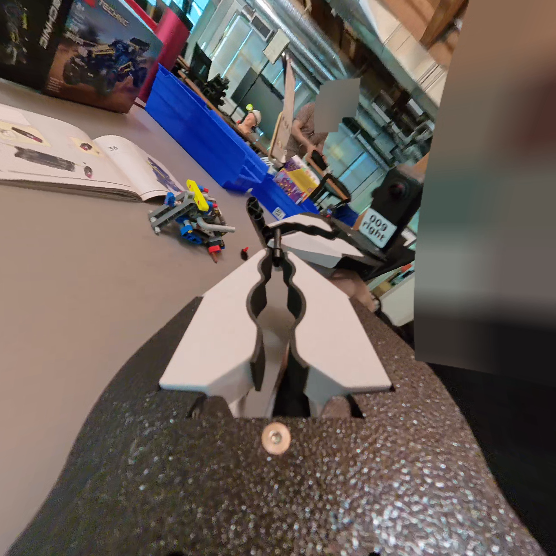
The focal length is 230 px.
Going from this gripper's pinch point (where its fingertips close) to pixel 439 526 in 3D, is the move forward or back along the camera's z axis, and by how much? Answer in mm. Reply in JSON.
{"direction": "back", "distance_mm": 114}

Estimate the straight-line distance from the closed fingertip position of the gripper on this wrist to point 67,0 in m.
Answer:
0.375

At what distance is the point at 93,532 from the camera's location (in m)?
0.038

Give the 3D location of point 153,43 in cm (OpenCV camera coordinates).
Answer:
(-20.7, -39.1, 38.9)

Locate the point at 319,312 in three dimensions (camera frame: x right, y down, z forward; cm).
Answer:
(1.6, 1.3, 8.9)

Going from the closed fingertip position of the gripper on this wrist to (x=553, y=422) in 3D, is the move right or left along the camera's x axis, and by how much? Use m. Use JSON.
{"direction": "right", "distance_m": 0.204}

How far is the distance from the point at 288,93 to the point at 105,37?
1.125 m

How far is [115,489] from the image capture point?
0.140 ft

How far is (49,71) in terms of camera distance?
28.4cm

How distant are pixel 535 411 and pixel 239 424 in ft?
0.839

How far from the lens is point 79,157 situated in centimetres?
24.2

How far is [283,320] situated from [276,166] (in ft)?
4.301

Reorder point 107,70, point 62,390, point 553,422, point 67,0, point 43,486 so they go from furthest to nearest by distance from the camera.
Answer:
point 107,70 > point 67,0 > point 553,422 > point 62,390 > point 43,486

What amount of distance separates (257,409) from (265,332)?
0.098m

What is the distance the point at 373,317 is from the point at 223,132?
0.593m

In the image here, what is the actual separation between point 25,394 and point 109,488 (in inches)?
4.47

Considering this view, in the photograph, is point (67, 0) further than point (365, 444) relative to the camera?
Yes

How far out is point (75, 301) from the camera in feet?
0.510

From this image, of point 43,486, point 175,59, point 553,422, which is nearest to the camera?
point 43,486

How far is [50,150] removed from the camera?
0.221 metres

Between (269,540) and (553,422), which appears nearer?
(269,540)

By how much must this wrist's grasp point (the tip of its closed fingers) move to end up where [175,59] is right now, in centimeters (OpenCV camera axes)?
(-26.2, -54.3, 44.1)

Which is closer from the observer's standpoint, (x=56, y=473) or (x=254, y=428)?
(x=254, y=428)

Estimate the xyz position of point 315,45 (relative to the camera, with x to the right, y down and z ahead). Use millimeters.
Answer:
(790, -4908, 4914)

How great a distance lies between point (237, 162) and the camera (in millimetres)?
553

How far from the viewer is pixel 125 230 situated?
0.236 m

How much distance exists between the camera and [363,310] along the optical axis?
9.0cm
